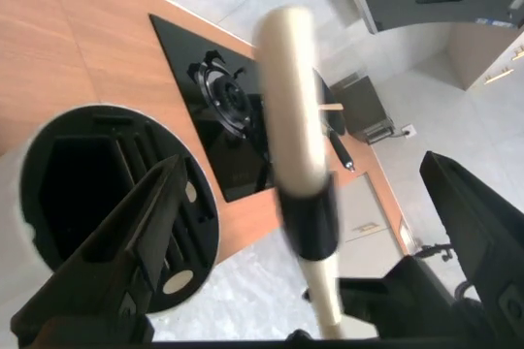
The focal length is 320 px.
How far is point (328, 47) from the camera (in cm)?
132.1
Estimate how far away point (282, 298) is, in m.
2.03
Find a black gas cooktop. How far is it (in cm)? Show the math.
Position in the image: (215, 73)
Endpoints: (201, 37), (264, 189)
Apparent size = √((264 − 201)² + (189 − 37)²) = 165 px
Physical size ≈ 37.8 cm
Distance from the camera = focal length × physical size / apparent size = 320 × 37.8 / 165 = 73.3 cm
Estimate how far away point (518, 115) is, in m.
1.79
